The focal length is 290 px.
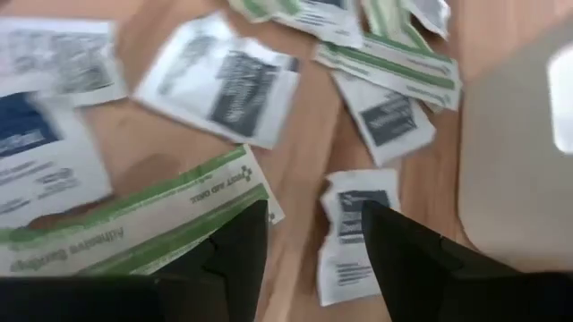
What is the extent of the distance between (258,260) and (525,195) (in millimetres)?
124

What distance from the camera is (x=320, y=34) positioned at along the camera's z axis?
148 millimetres

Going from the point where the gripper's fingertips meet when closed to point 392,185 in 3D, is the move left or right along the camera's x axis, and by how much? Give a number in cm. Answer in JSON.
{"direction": "right", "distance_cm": 4.0}

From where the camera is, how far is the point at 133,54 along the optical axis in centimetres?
10.9

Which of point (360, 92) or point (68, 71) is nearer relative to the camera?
point (68, 71)

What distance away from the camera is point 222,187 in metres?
0.109

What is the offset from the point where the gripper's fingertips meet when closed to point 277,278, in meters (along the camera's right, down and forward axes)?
(-0.016, 0.026, 0.000)

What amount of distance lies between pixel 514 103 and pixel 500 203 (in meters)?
0.056

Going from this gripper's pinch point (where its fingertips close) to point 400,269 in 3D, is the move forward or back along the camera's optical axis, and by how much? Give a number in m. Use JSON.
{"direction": "back", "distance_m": 0.032}

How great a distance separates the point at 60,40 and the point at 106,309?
10.2cm

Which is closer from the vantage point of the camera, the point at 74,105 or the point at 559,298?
the point at 559,298

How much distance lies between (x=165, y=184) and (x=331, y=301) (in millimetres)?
78

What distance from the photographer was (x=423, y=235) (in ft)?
0.244

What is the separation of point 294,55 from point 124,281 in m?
0.128

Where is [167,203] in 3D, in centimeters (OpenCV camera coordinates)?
(-4.2, 1.5, 9.9)

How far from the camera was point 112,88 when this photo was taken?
0.101 metres

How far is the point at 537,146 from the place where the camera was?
0.434 ft

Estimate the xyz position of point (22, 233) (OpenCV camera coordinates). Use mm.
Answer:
(-75, 20, 79)

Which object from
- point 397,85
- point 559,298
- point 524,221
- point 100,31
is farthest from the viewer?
point 397,85

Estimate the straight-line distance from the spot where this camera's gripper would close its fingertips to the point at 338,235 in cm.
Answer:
2.0

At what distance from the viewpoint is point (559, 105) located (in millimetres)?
130

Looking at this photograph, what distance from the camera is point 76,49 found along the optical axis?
99 mm

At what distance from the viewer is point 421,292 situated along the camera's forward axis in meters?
0.067

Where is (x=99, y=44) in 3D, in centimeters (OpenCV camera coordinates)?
(-6.9, -4.2, 10.3)

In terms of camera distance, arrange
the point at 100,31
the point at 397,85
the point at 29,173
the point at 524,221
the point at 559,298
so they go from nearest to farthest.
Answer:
the point at 559,298 → the point at 29,173 → the point at 100,31 → the point at 524,221 → the point at 397,85

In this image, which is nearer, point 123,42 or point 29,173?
point 29,173

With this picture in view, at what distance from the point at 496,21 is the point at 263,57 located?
0.235m
